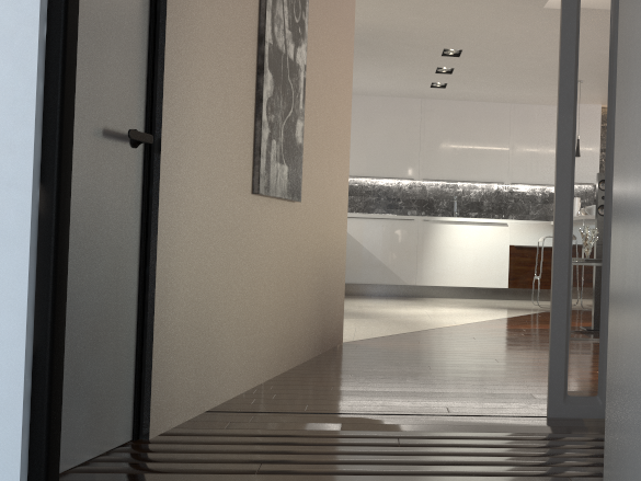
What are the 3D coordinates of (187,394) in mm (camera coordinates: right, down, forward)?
(-466, 555, 3604)

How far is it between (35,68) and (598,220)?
2.63 m

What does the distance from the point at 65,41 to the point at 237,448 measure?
5.95 ft

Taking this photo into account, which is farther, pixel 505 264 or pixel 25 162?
pixel 505 264

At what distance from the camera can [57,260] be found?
1.61m

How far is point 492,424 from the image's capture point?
11.7 feet

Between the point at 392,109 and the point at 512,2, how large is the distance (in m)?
5.11

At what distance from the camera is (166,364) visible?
339 centimetres

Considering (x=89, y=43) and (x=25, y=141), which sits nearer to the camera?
(x=25, y=141)

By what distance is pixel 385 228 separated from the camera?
11.8 metres

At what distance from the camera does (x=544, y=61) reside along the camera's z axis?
9.25m

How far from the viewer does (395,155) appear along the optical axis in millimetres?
12166

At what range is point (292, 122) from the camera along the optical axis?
4769 millimetres

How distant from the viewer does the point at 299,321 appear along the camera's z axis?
5204mm

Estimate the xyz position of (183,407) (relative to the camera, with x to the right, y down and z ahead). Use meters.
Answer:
(-0.48, 0.59, 3.57)

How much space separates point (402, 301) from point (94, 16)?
825cm

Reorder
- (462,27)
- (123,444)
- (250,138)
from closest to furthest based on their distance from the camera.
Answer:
1. (123,444)
2. (250,138)
3. (462,27)

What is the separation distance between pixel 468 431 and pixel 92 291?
1377mm

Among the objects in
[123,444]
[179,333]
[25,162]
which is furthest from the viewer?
[179,333]

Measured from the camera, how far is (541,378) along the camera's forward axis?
4.81 metres

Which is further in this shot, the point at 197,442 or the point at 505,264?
the point at 505,264

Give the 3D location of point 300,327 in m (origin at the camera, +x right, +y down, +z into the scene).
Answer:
(-0.10, 0.46, 5.23)

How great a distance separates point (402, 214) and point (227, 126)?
8.68m
